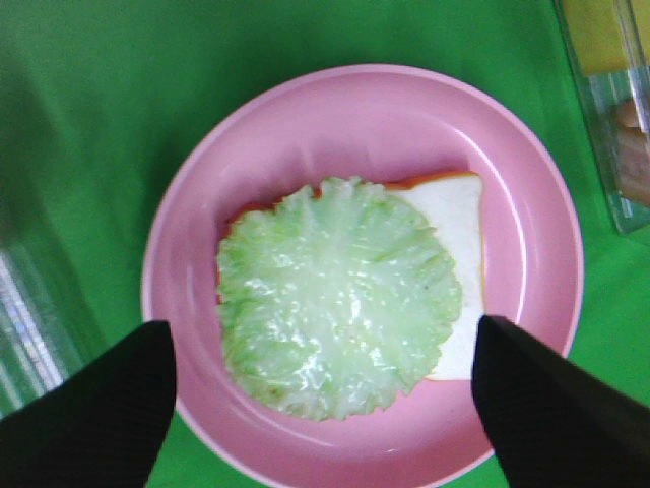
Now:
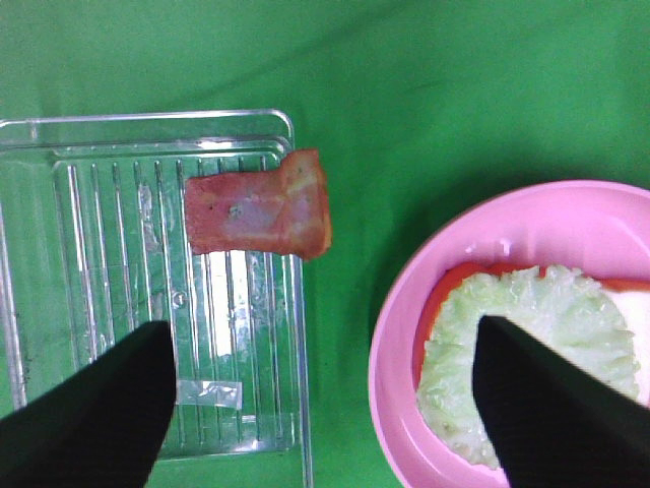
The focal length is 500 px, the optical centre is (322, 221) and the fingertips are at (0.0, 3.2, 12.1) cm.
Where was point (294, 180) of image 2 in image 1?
out of view
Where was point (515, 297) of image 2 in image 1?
[297, 227]
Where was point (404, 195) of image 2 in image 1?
[147, 146]
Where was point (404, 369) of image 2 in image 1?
[215, 342]
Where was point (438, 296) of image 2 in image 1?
[216, 252]
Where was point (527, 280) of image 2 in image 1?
[303, 203]
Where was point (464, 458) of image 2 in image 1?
[305, 417]
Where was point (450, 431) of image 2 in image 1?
[279, 395]
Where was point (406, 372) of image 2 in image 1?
[218, 345]
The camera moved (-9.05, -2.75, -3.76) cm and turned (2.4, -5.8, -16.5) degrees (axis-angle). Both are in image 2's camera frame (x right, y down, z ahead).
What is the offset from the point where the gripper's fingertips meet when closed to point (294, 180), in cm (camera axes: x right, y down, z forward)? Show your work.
Same point in image 1: out of view, so can't triangulate
Estimated depth ≈ 20.5 cm
Right of the camera = (x - centre x) * depth / focal length = (294 - 322) * 20.5 / 500 = -1.1 cm
Down from the camera = (y - centre y) * depth / focal length = (180 - 221) * 20.5 / 500 = -1.7 cm
From the fingertips = (right, down, depth) - fingertips = (-1.1, -1.7, 20.5) - (0.0, 3.2, 12.1) = (-1.1, -4.9, 8.4) cm
Between the fingers? no
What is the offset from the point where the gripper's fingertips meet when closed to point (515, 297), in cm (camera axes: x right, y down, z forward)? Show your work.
Same point in image 1: (297, 227)
Lens distortion: small
With the camera's turn undone = (297, 227) rotated by (-2.4, 5.8, 16.5) degrees = (343, 248)
Shift in x = 343 - 515 = -172 px
Pixels from centre = 343 - 322 = 21 px
Depth = (focal length * move right - pixels from centre * move ahead) / shift = (500 * (-9.05) - 21 * (-3.76)) / (-172) = (-4525 - (-78.96)) / (-172) = -4446.04 / (-172) = 25.8 cm
Right of the camera ≈ 9.8 cm
Down from the camera ≈ 3.9 cm
From the fingertips = (right, down, depth) - fingertips = (9.8, 3.9, 25.8) - (0.0, 3.2, 12.1) = (9.8, 0.7, 13.7) cm
Between the fingers? no
